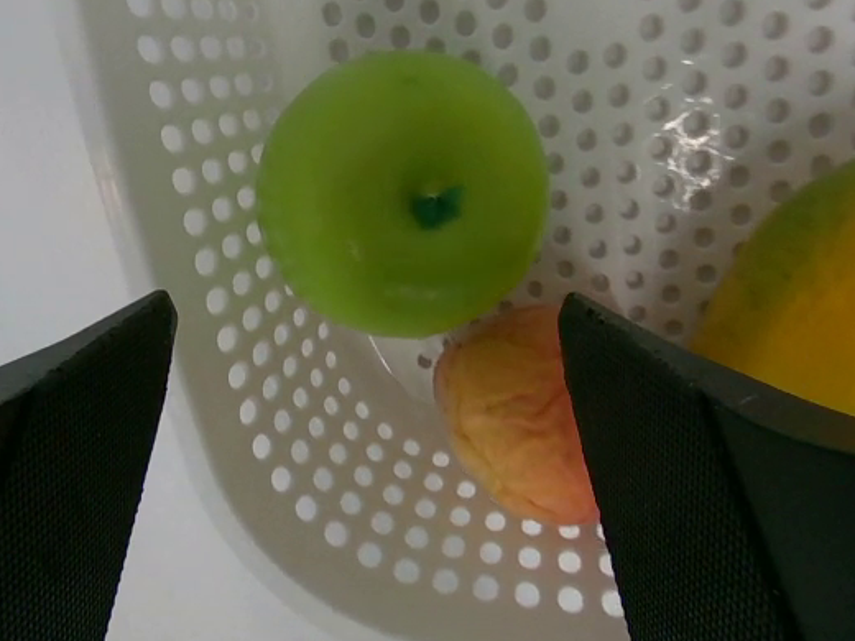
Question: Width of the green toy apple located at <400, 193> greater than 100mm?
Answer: No.

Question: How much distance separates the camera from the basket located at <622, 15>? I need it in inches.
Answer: Around 7.5in.

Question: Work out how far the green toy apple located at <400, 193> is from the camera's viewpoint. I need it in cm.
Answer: Around 14.7cm.

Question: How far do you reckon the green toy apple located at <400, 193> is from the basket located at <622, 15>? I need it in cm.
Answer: Around 9.9cm.

